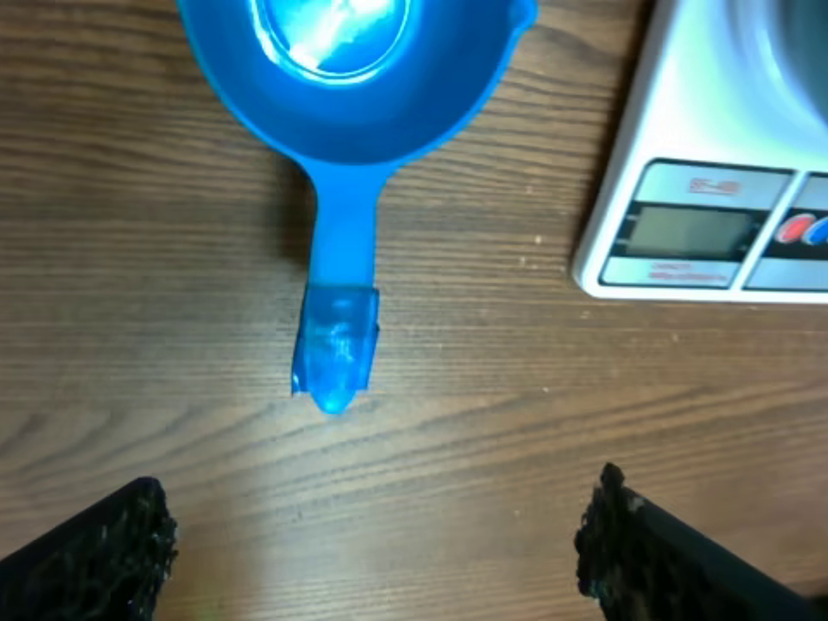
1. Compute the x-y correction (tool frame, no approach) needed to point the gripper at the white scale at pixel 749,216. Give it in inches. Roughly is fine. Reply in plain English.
Move 6 in right and 0 in up to align with the white scale at pixel 749,216.
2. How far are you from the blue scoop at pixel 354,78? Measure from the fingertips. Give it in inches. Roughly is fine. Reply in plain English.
About 6 in.
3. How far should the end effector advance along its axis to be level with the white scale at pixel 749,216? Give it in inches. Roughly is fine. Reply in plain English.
I'd say 6 in.
